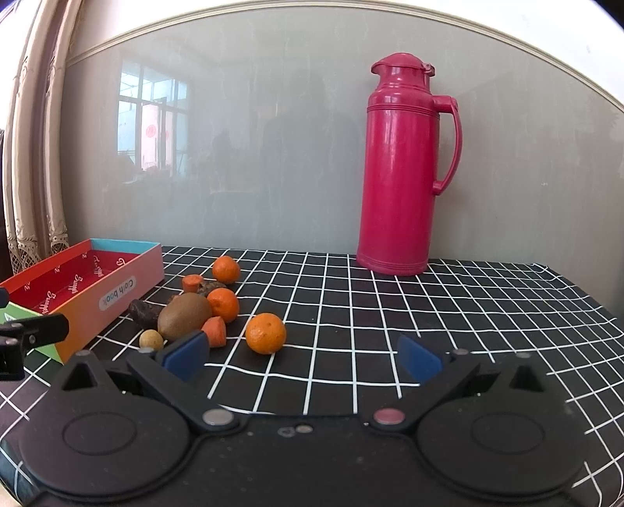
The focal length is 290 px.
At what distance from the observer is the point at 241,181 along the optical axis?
55.9cm

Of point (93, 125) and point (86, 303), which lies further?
point (93, 125)

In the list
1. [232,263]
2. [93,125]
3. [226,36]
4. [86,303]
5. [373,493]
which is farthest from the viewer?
[93,125]

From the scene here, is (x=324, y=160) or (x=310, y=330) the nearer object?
(x=310, y=330)

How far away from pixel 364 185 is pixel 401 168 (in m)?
0.078

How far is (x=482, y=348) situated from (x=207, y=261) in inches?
17.53

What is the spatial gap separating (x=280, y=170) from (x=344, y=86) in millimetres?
211

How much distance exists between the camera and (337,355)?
0.271 m

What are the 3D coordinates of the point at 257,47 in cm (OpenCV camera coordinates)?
(-9.7, -44.1, 46.2)

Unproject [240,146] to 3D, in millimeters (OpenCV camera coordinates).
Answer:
(-129, -238, 536)

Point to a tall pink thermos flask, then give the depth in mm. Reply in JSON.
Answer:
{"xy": [405, 167], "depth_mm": 417}

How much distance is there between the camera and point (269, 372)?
0.245 meters

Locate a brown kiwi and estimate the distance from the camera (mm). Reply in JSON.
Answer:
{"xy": [184, 314], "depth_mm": 259}

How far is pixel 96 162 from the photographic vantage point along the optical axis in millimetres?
566

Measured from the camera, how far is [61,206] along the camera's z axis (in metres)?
0.552

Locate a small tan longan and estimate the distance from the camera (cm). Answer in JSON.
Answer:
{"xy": [151, 340], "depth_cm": 23.7}

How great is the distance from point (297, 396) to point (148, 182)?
580 millimetres

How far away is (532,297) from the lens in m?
0.378

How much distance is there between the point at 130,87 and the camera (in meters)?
0.500

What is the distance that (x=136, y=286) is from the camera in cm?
33.9
